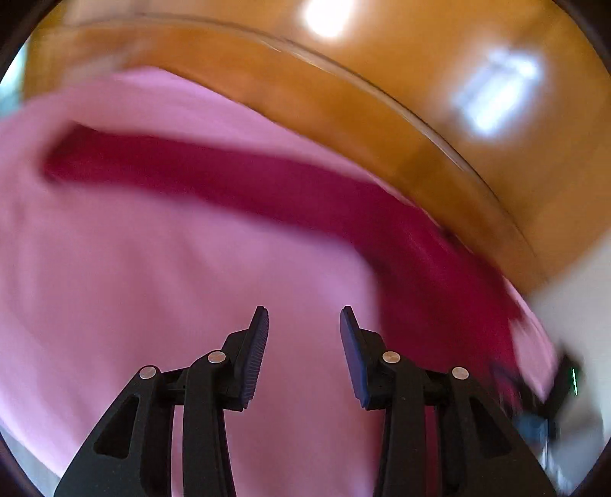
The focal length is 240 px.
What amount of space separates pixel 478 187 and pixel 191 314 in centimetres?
67.6

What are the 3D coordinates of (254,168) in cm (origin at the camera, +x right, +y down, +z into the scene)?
(-6.3, -10.6, 27.0)

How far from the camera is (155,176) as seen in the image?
0.190 meters

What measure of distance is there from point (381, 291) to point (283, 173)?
18.7 cm

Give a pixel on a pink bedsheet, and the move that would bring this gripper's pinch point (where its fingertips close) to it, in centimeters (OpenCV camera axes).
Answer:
[152, 306], offset (-9.9, -0.3, -0.2)

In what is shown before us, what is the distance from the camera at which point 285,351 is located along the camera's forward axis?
0.159 meters

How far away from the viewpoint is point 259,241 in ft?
0.687

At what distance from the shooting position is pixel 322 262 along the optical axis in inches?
9.22

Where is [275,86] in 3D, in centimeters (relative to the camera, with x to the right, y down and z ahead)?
(-5.8, -32.7, 37.1)

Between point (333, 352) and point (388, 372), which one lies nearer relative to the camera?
point (388, 372)

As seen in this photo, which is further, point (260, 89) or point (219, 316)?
point (260, 89)

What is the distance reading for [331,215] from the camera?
0.286 meters

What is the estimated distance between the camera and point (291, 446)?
0.119 m

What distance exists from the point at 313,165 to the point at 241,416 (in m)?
0.330

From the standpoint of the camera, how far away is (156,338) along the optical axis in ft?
0.392

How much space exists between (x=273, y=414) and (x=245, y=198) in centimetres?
19.7

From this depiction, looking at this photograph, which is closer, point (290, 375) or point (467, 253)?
point (290, 375)

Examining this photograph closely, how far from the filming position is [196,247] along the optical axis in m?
0.170
